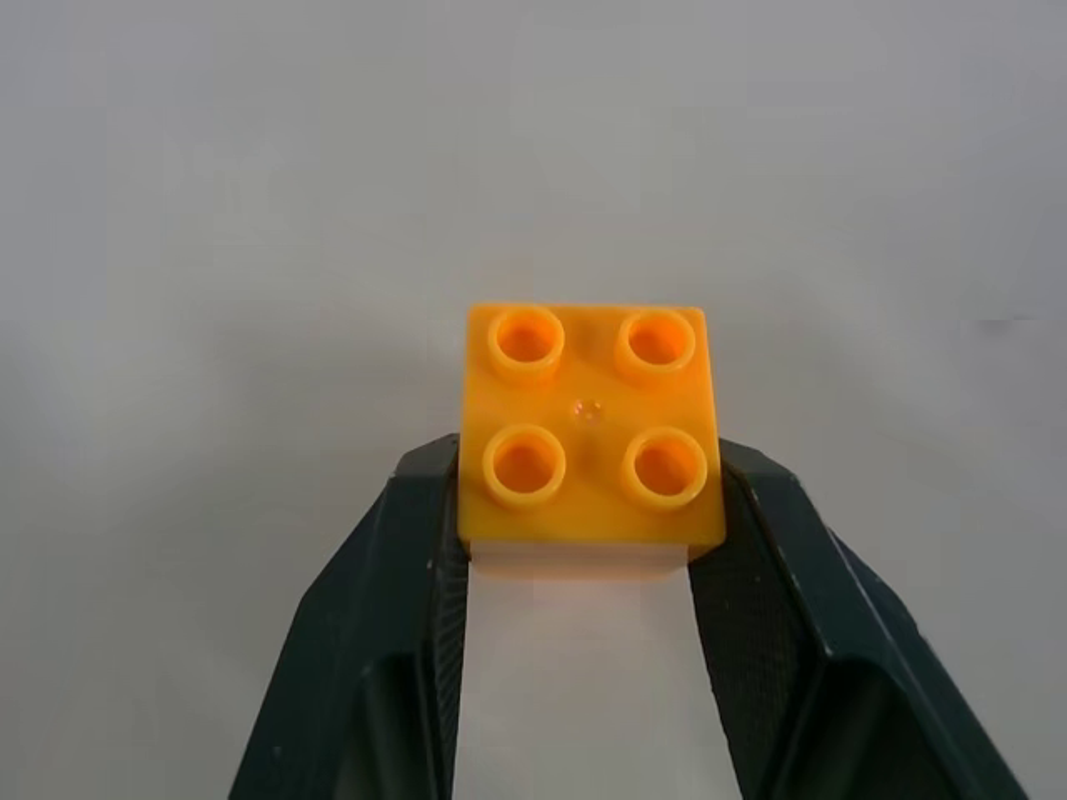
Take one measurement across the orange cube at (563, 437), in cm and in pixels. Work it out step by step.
True size ≈ 3.3 cm
Edges: (460, 436), (717, 440)
Size in pixels = sqrt((717 - 460)^2 + (440 - 436)^2) = 257 px
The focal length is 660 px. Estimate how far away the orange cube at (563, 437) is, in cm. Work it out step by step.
Distance from the camera = focal length * true size / size in pixels = 660 * 3.3 / 257 = 8.5 cm
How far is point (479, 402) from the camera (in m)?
0.09
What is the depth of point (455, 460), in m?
0.09
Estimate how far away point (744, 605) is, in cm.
7.4
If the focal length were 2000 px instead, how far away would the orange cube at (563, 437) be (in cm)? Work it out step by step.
Distance from the camera = focal length * true size / size in pixels = 2000 * 3.3 / 257 = 25.7 cm
